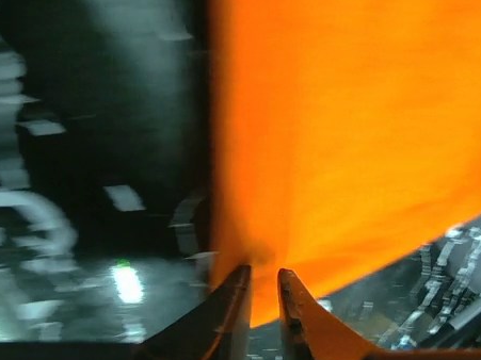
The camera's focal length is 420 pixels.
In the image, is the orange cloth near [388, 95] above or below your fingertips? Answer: above
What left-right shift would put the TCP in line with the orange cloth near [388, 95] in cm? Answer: right: 4.1 cm
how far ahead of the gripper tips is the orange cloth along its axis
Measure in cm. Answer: roughly 3.7 cm
